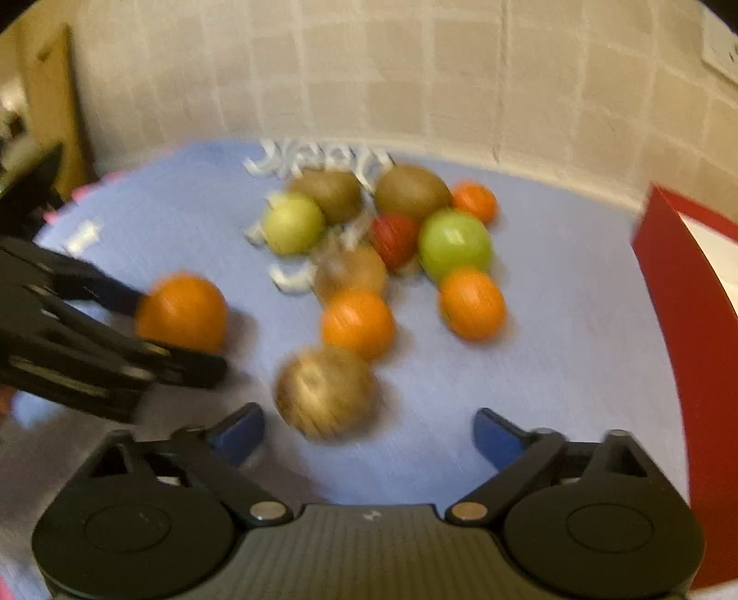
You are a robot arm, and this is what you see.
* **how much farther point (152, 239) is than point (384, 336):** 69 mm
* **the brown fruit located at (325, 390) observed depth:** 136 mm
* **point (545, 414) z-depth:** 151 mm
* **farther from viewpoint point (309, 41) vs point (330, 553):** point (309, 41)
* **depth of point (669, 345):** 167 mm
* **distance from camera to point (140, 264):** 223 mm
